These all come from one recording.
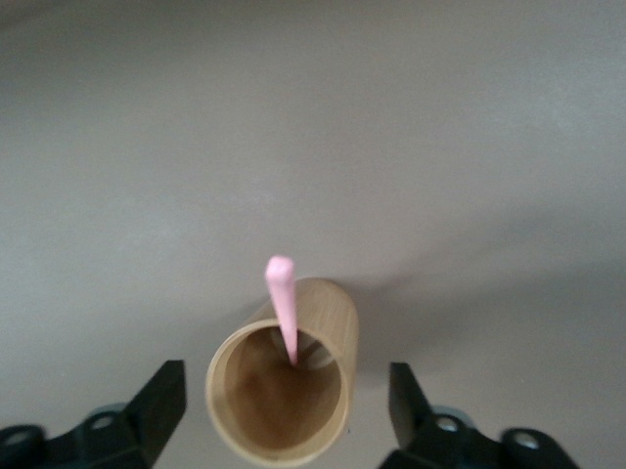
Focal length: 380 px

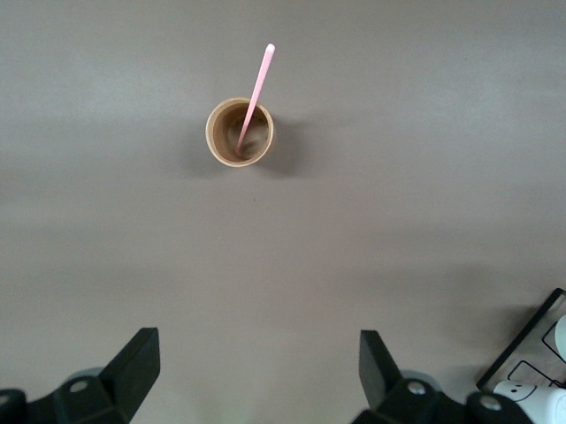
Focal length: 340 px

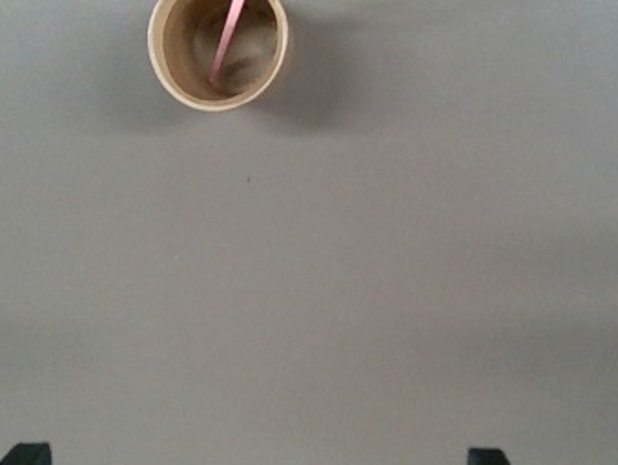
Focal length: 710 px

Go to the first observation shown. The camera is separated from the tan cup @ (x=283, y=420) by 24.1 cm.
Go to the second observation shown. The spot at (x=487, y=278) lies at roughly 57.3 cm from the camera.
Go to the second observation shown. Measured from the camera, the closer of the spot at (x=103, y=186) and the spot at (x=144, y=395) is the spot at (x=144, y=395).
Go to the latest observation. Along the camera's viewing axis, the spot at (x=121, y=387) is 59.1 cm out.
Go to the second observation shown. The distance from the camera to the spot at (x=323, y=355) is 60.5 cm.
